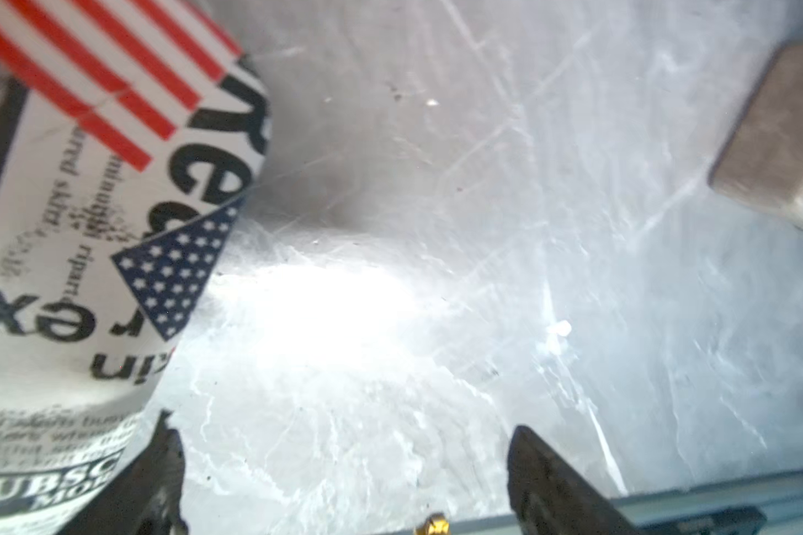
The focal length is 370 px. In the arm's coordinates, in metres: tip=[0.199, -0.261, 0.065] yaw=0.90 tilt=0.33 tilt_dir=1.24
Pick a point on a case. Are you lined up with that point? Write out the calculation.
Case: pixel (62, 234)
Where the gripper would land: (309, 329)
Gap right in the picture ≈ -0.059 m
Gap up in the picture ≈ 0.053 m
Picture right, in the arm's axes = (cos(yaw), sin(yaw)) = (cos(0.90), sin(0.90)) = (0.622, 0.783)
Picture up, in the arm's axes = (-sin(yaw), cos(yaw)) = (-0.783, 0.622)
Move = gap right × picture right + gap up × picture up = -0.059 × (0.622, 0.783) + 0.053 × (-0.783, 0.622) = (-0.078, -0.013) m
Target = tip + move = (0.199, -0.261) + (-0.078, -0.013) = (0.121, -0.274) m
Length of the move = √((-0.078)² + (-0.013)²) = 0.079 m
Lined up (within 0.02 m)? 0.079 ≥ 0.02, so no
